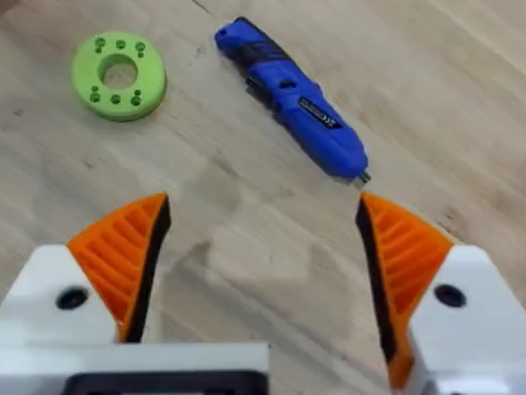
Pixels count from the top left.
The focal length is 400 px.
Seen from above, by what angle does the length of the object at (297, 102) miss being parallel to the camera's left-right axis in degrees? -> 51
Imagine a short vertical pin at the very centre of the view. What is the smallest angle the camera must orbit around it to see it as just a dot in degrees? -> 13
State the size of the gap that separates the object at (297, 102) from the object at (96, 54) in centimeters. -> 5.7
